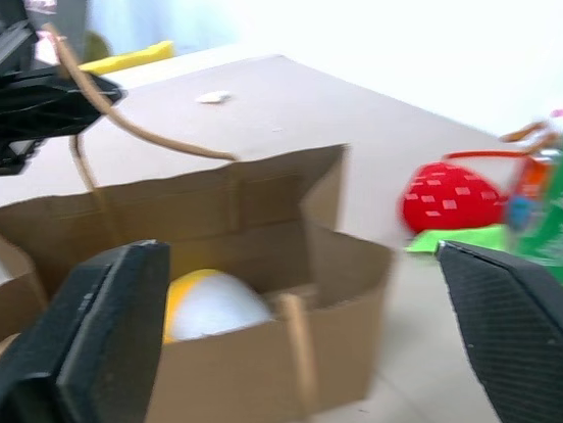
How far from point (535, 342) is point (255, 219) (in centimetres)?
21.9

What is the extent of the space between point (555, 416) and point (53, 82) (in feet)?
0.705

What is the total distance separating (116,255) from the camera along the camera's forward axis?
76 mm

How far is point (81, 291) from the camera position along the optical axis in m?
0.065

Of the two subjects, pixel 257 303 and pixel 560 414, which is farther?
pixel 257 303

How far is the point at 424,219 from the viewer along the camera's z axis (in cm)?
35.2

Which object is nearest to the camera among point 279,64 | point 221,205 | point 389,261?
point 389,261

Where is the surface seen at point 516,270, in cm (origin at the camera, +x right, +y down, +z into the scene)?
(4.3, 1.1, 7.6)

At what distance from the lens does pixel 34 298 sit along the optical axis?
0.213m

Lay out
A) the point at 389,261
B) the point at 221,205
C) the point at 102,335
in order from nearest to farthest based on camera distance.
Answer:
the point at 102,335, the point at 389,261, the point at 221,205

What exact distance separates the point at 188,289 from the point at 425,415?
15.9cm

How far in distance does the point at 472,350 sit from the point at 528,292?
2.3cm

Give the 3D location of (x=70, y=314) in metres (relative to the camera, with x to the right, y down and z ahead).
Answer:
(-0.033, 0.016, 0.060)

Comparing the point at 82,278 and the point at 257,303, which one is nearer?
the point at 82,278

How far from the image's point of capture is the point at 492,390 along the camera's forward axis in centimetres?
8.1

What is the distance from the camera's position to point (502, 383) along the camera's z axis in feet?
0.254

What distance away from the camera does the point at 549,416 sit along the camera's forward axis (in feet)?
0.216

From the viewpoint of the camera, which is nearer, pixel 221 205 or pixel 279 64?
pixel 221 205

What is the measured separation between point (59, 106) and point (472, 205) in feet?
1.032

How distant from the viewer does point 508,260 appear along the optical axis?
0.080m

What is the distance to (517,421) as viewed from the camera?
2.89 inches

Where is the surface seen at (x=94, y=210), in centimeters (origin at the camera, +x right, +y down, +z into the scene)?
(-11.7, 0.0, 24.3)

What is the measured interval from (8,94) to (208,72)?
2.028 feet
